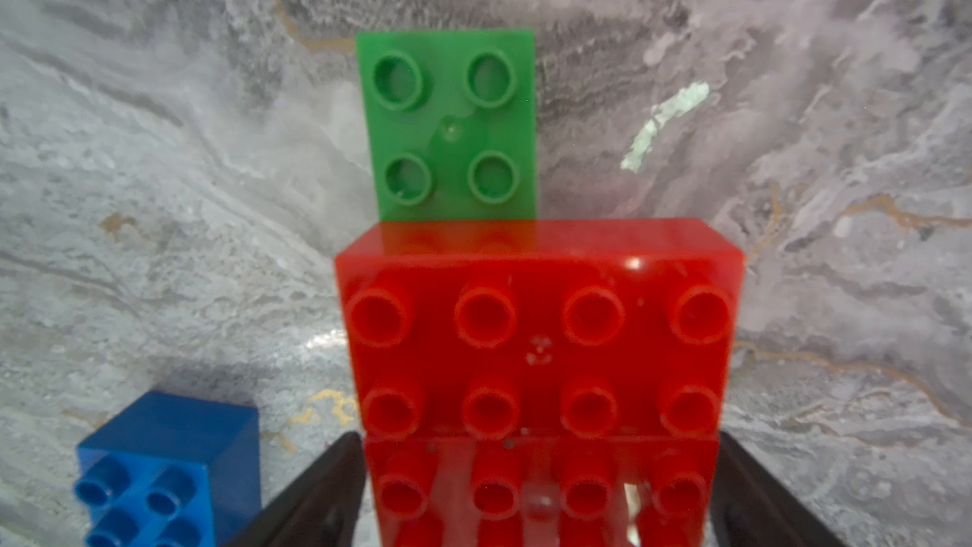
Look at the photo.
How much is the width of the green brick located at <447, 86>, in meters?
0.031
dist the green brick located at <447, 86> to the blue brick located at <167, 487>, in meters?
0.114
